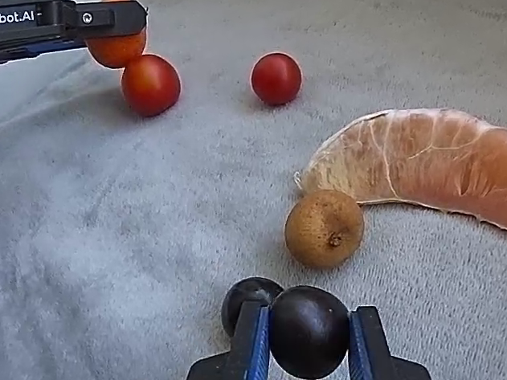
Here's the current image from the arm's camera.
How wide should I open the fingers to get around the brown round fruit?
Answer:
2.7 cm.
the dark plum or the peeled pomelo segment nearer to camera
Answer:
The dark plum.
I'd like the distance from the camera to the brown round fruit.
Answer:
16.6 cm.
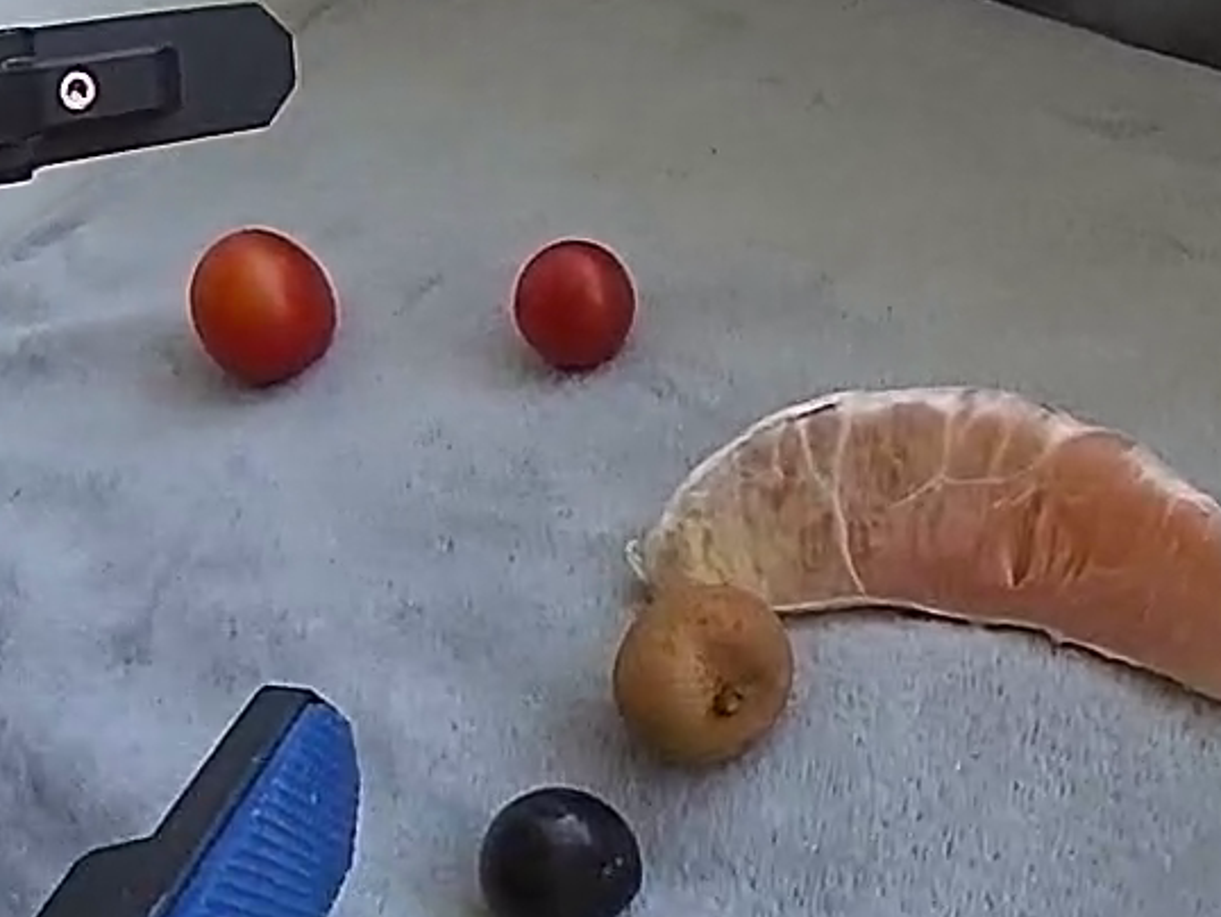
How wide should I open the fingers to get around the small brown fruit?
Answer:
2.7 cm.
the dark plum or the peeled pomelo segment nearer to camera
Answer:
The dark plum.
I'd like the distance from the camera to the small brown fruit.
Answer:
20.4 cm.
